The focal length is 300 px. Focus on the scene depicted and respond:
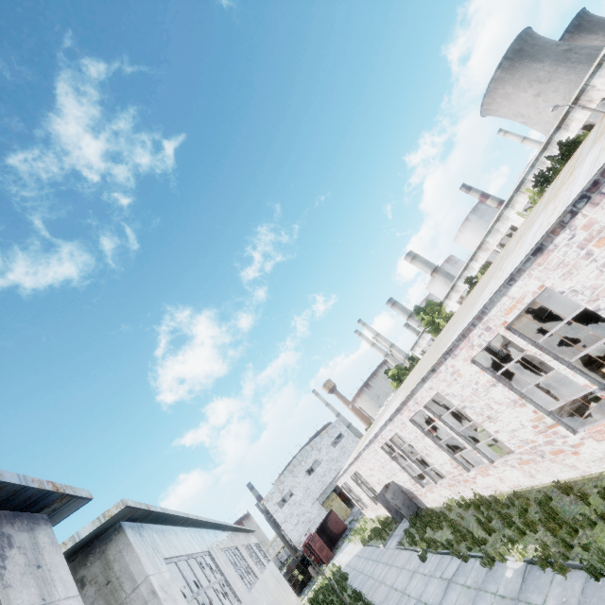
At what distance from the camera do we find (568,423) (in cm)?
868

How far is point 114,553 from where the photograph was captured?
6441 mm

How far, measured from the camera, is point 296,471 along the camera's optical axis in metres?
51.4

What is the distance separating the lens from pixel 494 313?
817cm

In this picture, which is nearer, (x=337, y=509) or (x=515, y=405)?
(x=515, y=405)

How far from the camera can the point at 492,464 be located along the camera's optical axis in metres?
11.9

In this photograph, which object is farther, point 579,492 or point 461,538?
point 461,538

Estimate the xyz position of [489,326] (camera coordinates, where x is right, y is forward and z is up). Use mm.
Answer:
(5265, 8531, -680)

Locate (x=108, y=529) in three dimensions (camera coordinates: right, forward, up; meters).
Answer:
(-4.28, 6.67, -5.01)

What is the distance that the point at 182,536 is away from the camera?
1012cm

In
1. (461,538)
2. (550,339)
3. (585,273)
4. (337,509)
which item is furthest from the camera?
(337,509)

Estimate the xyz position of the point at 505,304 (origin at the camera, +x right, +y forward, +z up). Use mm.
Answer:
(5245, 7824, -61)

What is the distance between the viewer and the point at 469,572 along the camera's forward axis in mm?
10484

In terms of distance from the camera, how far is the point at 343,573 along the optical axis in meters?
23.7

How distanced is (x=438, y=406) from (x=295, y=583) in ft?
96.6

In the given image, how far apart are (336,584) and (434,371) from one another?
25.3m

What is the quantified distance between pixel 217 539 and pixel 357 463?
13105 millimetres

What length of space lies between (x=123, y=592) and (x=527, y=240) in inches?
472

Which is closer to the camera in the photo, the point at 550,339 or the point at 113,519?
the point at 113,519

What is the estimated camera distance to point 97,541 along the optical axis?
6.55 meters

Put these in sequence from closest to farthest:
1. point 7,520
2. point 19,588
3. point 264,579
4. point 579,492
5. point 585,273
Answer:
point 19,588 → point 7,520 → point 585,273 → point 579,492 → point 264,579

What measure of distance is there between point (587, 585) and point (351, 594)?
55.2 feet

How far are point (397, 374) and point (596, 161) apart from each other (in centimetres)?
4014
